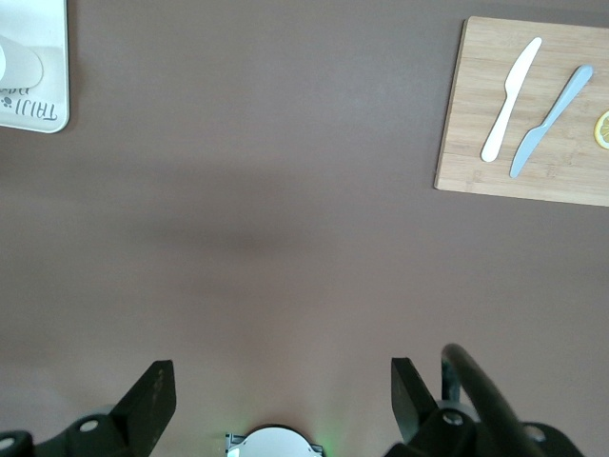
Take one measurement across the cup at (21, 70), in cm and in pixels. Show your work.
Actual size ≈ 5.6 cm
Edges: (21, 45), (21, 88)
Apparent size = 88 - 45 = 43 px
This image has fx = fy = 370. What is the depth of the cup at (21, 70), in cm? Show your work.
Distance = focal length × actual size / apparent size = 370 × 5.6 / 43 = 48.2 cm
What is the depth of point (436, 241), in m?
0.593
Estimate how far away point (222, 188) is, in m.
0.577
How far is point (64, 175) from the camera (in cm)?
57.7
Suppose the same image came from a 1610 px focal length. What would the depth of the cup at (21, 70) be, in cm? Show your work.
Distance = focal length × actual size / apparent size = 1610 × 5.6 / 43 = 209.7 cm
